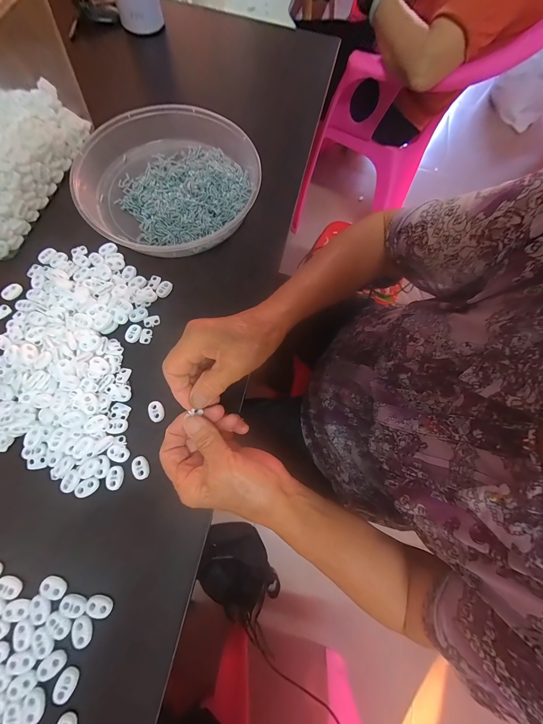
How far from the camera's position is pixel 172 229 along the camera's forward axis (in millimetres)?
344

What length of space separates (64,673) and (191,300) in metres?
0.37

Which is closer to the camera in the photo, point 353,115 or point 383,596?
point 383,596

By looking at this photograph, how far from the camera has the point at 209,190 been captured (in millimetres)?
359

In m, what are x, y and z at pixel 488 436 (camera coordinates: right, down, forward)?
(0.153, 0.052, 0.185)

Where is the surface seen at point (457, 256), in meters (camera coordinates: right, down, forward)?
(0.161, -0.091, 0.227)

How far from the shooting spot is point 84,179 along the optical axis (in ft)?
1.13

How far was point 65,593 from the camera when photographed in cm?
23.7

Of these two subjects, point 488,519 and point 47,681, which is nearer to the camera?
point 488,519

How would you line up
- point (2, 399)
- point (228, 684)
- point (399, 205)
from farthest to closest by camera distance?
point (399, 205) > point (228, 684) > point (2, 399)

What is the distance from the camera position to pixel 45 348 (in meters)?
0.28

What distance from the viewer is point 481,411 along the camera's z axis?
0.20 metres

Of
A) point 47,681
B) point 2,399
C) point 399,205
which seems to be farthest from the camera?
point 399,205

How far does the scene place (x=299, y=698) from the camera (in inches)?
26.23

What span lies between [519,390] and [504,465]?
0.06 meters

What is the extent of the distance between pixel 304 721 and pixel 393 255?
40.28 inches

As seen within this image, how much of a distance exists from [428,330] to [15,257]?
496 mm

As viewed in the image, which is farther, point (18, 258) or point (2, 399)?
point (18, 258)

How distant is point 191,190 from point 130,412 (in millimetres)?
294

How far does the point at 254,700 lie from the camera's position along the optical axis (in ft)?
2.04

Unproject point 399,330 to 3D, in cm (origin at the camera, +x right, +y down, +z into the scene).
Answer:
(13.9, -3.4, 28.5)

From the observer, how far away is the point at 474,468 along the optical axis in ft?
0.65

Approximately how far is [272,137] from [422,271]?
72.8 cm
